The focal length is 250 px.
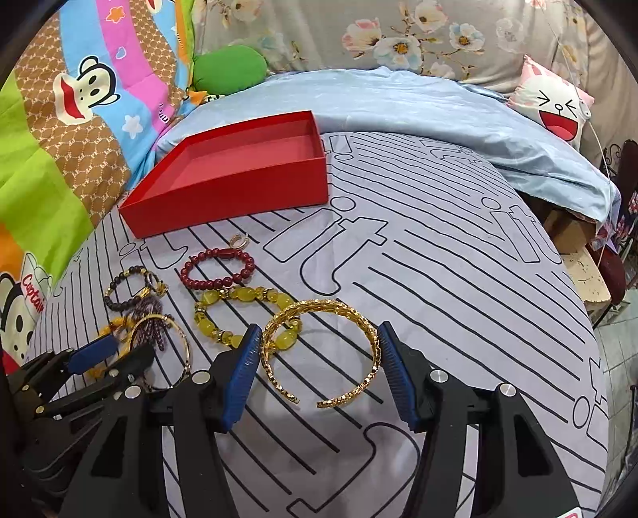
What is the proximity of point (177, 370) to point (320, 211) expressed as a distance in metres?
0.189

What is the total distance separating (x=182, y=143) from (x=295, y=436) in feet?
1.510

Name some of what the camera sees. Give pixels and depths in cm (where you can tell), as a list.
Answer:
- tiled floor [618, 339]
- green cushion [227, 67]: 72.3 cm
- white cartoon pillow [554, 103]
- gold openwork cuff [359, 315]
- open red box [239, 187]: 21.6 cm

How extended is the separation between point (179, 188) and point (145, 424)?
0.218 m

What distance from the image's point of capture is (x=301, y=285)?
181 millimetres

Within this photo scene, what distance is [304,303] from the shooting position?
13.0 centimetres

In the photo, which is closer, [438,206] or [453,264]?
[453,264]

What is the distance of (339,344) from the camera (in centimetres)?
14.9

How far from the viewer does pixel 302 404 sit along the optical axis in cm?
12.6

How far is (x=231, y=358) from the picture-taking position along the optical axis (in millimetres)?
85

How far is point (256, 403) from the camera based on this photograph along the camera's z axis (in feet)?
0.417

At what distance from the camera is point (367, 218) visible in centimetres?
22.4

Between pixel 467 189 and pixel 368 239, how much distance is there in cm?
16.2

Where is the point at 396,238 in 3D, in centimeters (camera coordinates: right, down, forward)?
(6.6, -2.6, 20.3)

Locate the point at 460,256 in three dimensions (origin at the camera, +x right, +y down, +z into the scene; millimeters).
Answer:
(118, -10, 183)

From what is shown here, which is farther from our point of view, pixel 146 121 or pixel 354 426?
pixel 146 121

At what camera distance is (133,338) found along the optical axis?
0.496 feet
